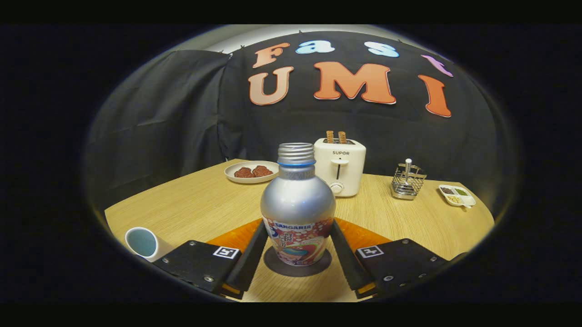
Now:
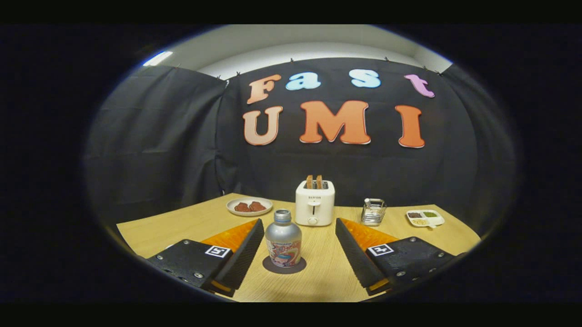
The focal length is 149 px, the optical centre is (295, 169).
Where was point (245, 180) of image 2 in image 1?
[251, 144]
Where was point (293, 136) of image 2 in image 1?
[307, 93]
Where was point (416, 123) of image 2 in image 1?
[441, 94]
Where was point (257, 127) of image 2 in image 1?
[264, 87]
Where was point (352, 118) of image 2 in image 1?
[374, 78]
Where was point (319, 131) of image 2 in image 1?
[337, 88]
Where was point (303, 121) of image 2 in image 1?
[317, 79]
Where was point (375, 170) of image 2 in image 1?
[398, 134]
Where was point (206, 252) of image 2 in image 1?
on the gripper
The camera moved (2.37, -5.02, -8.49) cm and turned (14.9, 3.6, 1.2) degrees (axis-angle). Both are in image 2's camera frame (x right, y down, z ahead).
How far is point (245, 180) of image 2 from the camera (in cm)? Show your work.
Match in image 1: (251, 144)
Lens distortion: too large to triangulate
Depth by eye ~ 103.2 cm
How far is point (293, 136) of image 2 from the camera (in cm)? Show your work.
Match in image 1: (307, 93)
Lens distortion: too large to triangulate
Depth by eye ~ 85.7 cm
